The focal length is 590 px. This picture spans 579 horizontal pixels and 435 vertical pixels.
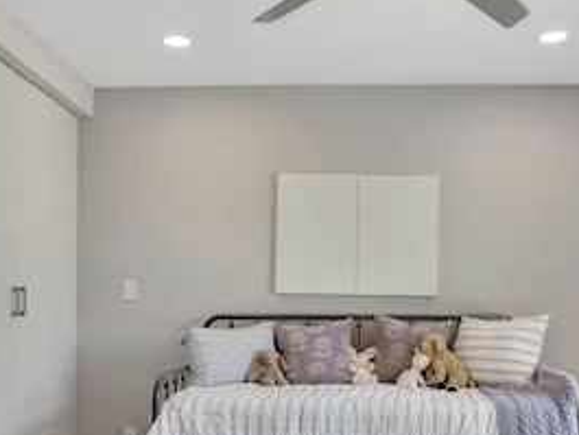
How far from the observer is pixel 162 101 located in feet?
12.0

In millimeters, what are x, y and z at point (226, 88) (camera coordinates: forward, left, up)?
(3651, 358, 726)

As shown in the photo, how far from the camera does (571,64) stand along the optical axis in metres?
3.18

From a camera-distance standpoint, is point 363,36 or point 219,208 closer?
point 363,36

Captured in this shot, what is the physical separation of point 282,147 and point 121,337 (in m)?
1.47

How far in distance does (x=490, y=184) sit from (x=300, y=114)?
118 cm

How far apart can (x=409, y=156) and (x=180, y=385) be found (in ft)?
6.01

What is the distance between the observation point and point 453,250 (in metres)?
3.41

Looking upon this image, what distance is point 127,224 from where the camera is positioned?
3582 millimetres

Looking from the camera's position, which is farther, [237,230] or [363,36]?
[237,230]

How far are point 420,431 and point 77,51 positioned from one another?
8.14 ft

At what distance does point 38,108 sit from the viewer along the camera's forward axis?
3186mm

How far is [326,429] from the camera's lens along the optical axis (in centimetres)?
235

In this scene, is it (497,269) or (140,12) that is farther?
(497,269)

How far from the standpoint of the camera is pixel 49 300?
319cm

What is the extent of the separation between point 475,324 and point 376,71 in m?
1.47

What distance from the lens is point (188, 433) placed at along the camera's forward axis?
2.40 m

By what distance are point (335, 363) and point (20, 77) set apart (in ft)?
6.80

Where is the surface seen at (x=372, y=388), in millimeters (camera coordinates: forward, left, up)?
(2674, -395, -808)

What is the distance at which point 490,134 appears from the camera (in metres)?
3.49

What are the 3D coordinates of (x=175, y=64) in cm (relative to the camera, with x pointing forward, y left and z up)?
(332, 59, 78)
